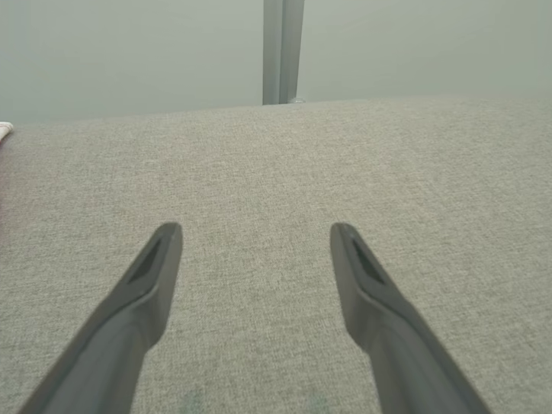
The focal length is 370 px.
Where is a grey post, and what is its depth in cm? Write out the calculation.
Location: (283, 29)
Opposite edges: (263, 28), (302, 28)
Apparent size = 302 - 263 = 39 px
True size: about 5.8 cm
Distance = focal length * true size / apparent size = 370 * 5.8 / 39 = 55.0 cm
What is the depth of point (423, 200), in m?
0.234
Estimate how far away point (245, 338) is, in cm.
16.2
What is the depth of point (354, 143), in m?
0.290
